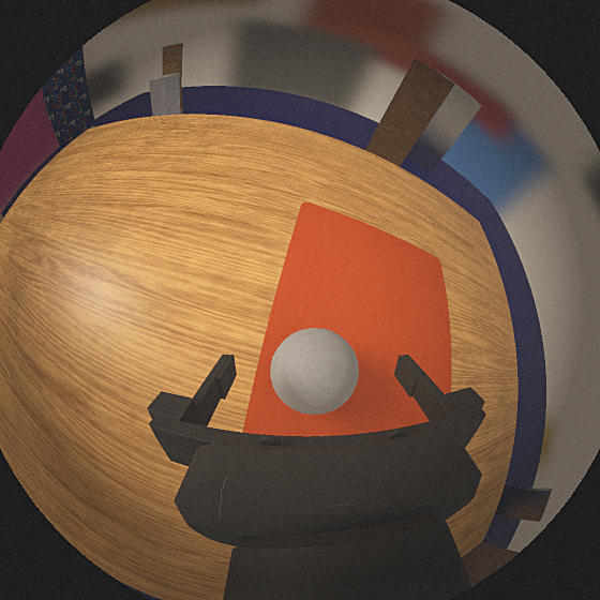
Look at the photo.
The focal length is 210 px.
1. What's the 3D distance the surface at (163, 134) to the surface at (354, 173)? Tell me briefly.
Around 426 mm, point to point.
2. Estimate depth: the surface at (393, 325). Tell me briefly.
Around 225 mm.
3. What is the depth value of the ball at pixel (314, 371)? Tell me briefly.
Close to 120 mm.
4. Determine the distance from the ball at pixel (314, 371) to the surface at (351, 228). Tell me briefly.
Roughly 213 mm.
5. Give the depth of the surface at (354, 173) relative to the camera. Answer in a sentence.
The camera is 338 mm from the surface at (354, 173).
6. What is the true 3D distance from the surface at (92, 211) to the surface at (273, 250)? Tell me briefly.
Around 302 mm.
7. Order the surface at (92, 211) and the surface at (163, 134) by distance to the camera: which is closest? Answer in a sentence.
Pretty sure it's the surface at (92, 211).
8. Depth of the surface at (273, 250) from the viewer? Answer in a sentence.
It's roughly 225 mm from the lens.
